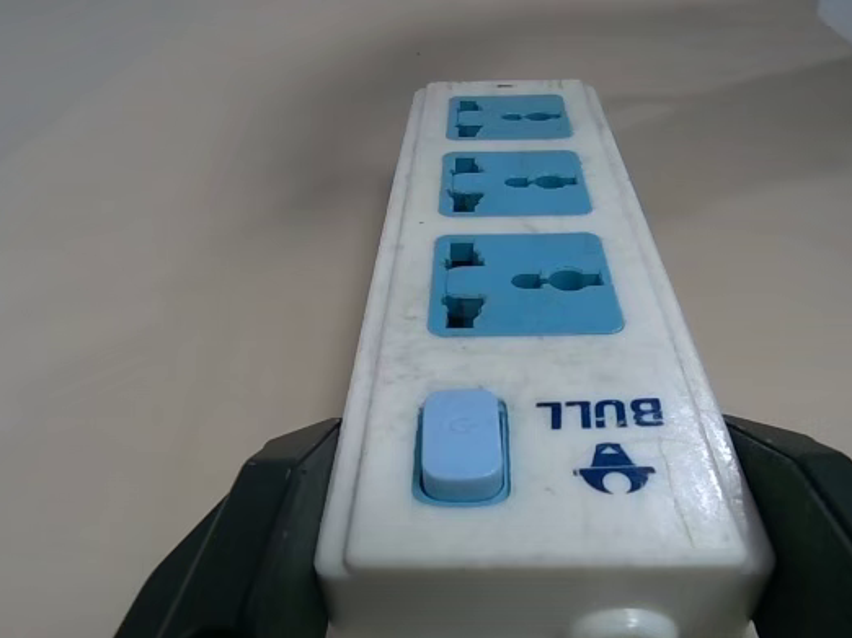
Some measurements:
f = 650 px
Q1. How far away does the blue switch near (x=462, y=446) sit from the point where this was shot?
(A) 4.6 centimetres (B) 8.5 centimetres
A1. B

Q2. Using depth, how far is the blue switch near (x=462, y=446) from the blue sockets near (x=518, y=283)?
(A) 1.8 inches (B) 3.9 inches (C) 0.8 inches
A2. A

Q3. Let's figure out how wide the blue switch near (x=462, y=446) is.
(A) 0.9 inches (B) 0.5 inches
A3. B

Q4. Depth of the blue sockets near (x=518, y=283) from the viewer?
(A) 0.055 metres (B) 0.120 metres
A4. B

